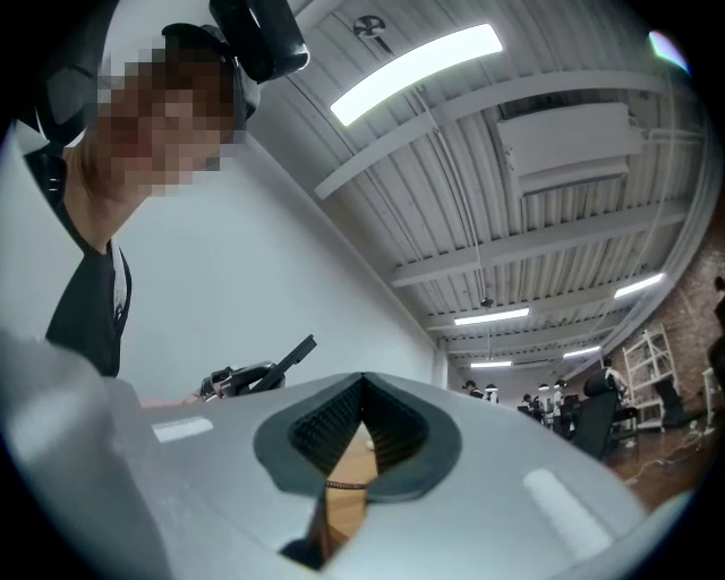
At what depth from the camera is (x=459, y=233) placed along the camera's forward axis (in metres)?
2.027

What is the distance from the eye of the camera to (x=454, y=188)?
1581 millimetres

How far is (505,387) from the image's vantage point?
4202 millimetres

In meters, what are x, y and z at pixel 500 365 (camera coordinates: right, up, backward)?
(3.743, -2.127, -3.777)

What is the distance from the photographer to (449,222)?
1.942 meters

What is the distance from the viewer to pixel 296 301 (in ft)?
4.858

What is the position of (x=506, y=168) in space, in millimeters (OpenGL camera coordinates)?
(1434, 1220, -1210)

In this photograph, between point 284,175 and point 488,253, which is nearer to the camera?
point 284,175

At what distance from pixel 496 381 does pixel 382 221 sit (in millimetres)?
6256

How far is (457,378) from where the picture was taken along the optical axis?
15.633ft

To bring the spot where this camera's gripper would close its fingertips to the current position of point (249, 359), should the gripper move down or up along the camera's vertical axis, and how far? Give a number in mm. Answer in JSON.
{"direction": "down", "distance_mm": 469}

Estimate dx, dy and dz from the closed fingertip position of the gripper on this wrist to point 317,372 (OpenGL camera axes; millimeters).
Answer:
(-445, -746, -1403)

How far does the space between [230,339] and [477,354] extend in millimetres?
5837

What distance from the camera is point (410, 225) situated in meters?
2.139

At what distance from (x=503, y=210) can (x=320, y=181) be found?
7.197 feet

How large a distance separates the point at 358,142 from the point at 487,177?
1385 mm

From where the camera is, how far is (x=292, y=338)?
138.5 centimetres

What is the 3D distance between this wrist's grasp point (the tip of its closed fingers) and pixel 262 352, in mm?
1379

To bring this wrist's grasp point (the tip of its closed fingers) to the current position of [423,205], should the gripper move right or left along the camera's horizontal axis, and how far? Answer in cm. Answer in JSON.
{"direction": "right", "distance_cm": 69.6}

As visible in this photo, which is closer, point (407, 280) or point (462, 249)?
point (462, 249)

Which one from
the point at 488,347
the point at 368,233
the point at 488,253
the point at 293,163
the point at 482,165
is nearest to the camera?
the point at 482,165

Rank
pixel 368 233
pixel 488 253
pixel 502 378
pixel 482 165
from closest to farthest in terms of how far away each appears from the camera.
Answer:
pixel 482 165 < pixel 488 253 < pixel 368 233 < pixel 502 378

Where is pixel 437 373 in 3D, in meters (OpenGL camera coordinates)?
(1.863, -2.169, -3.928)

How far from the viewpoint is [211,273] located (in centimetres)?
95.6

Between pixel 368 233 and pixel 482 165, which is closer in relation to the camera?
pixel 482 165

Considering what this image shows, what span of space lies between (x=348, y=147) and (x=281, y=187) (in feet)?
2.666

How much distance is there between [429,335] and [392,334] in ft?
5.591
